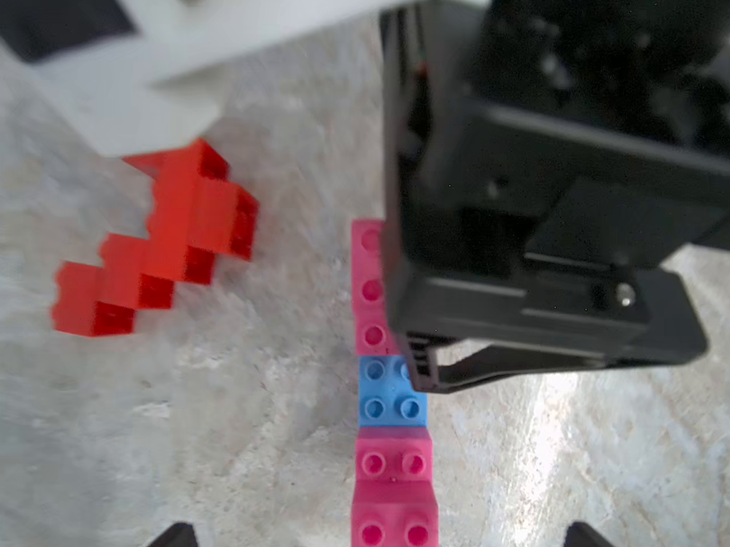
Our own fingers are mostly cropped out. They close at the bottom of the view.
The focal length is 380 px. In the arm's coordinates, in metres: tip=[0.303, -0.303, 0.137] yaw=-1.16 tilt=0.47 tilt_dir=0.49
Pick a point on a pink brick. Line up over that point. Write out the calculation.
Pink brick: at (395, 509)
Where the gripper would land: (387, 453)
Gap right in the image ≈ 0.003 m
Gap up in the image ≈ -0.013 m
Image right, in the arm's axes = (cos(yaw), sin(yaw)) = (cos(-1.16), sin(-1.16)) = (0.399, -0.917)
Image up, in the arm's axes = (-sin(yaw), cos(yaw)) = (0.917, 0.399)
Move = gap right * image right + gap up * image up = 0.003 * (0.399, -0.917) + (-0.013) * (0.917, 0.399) = (-0.011, -0.008) m
New position = tip + move = (0.303, -0.303) + (-0.011, -0.008) = (0.292, -0.311) m
Length of the move = sqrt((-0.011)^2 + (-0.008)^2) = 0.014 m
Lined up before the move (within 0.02 m)? 0.014 < 0.02, so yes
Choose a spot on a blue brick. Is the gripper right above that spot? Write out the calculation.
Blue brick: at (391, 407)
Where the gripper would land: (387, 453)
Gap right in the image ≈ 0.002 m
Gap up in the image ≈ 0.014 m
Image right, in the arm's axes = (cos(yaw), sin(yaw)) = (cos(-1.16), sin(-1.16)) = (0.399, -0.917)
Image up, in the arm's axes = (-sin(yaw), cos(yaw)) = (0.917, 0.399)
Move = gap right * image right + gap up * image up = 0.002 * (0.399, -0.917) + 0.014 * (0.917, 0.399) = (0.014, 0.004) m
New position = tip + move = (0.303, -0.303) + (0.014, 0.004) = (0.317, -0.299) m
Length of the move = sqrt(0.014^2 + 0.004^2) = 0.015 m
Lined up (within 0.02 m)? 0.015 < 0.02, so yes
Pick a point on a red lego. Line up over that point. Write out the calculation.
Red lego: at (82, 316)
Where the gripper would land: (387, 453)
Gap right in the image ≈ -0.145 m
Gap up in the image ≈ 0.053 m
Image right, in the arm's axes = (cos(yaw), sin(yaw)) = (cos(-1.16), sin(-1.16)) = (0.399, -0.917)
Image up, in the arm's axes = (-sin(yaw), cos(yaw)) = (0.917, 0.399)
Move = gap right * image right + gap up * image up = -0.145 * (0.399, -0.917) + 0.053 * (0.917, 0.399) = (-0.009, 0.154) m
New position = tip + move = (0.303, -0.303) + (-0.009, 0.154) = (0.294, -0.149) m
Length of the move = sqrt((-0.009)^2 + 0.154^2) = 0.154 m
Lined up before the move (within 0.02 m)? 0.154 >= 0.02, so no
